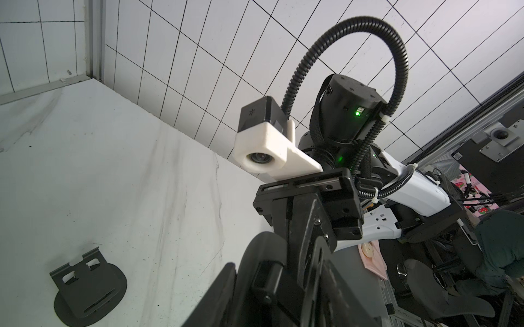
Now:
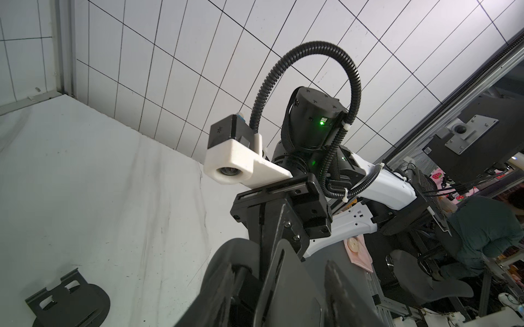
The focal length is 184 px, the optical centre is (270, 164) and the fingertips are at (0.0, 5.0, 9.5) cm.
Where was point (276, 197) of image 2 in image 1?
[305, 191]
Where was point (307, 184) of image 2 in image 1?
[341, 180]
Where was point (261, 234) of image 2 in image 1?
[288, 229]
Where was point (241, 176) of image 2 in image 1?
[272, 165]
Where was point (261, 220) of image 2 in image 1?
[288, 215]
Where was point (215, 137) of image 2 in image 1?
[246, 120]
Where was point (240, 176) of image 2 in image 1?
[271, 165]
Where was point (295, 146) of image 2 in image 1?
[324, 138]
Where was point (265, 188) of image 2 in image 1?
[292, 181]
